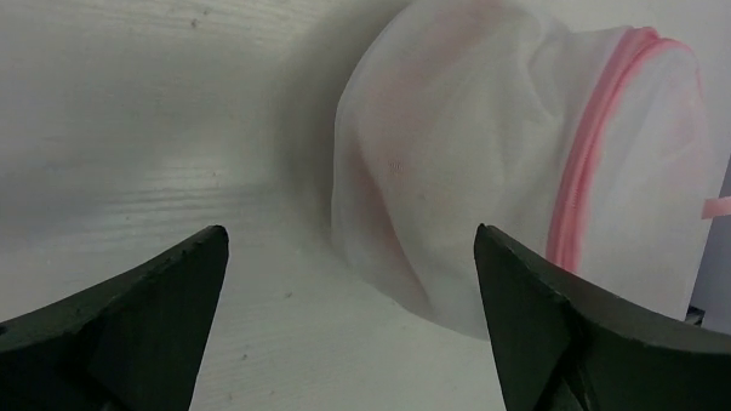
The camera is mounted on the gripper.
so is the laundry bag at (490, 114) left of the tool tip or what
no
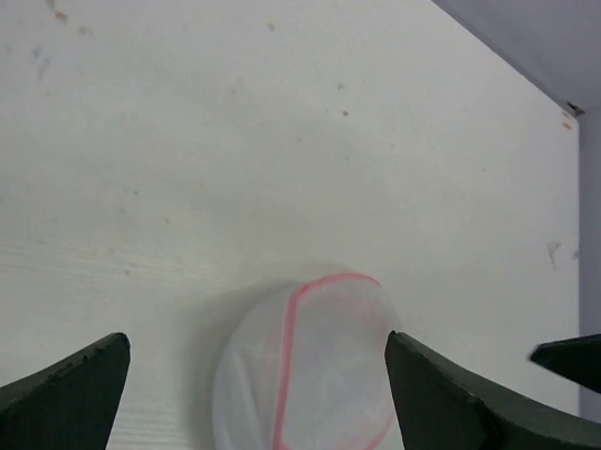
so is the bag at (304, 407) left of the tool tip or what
no
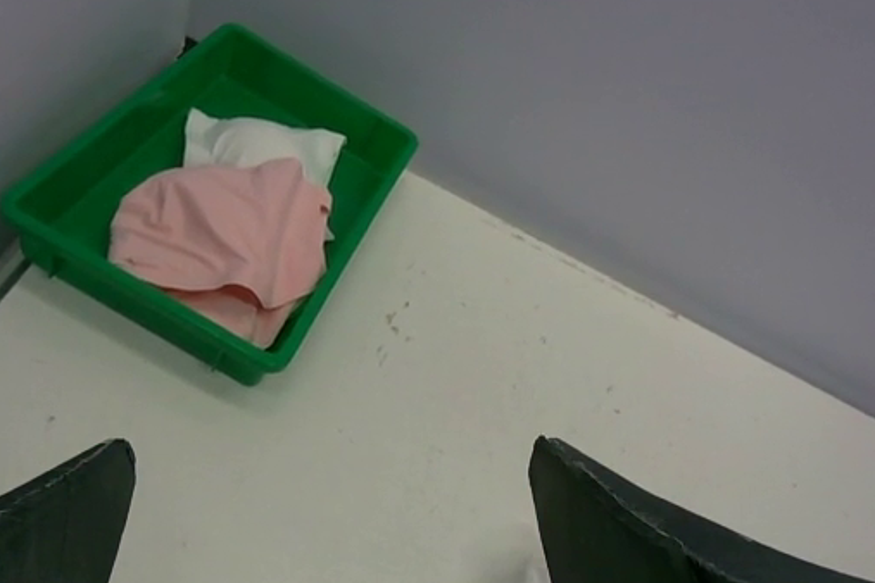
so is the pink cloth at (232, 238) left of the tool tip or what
yes
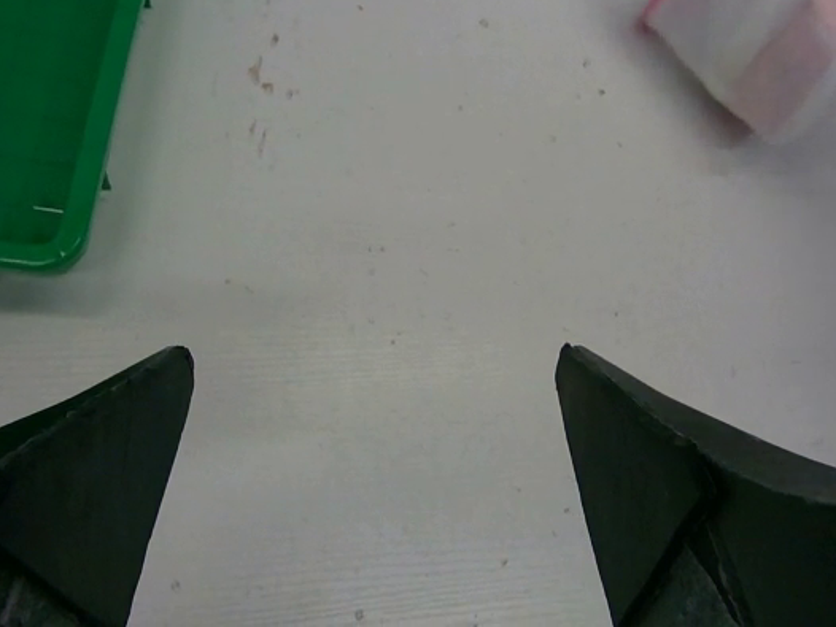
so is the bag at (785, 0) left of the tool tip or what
no
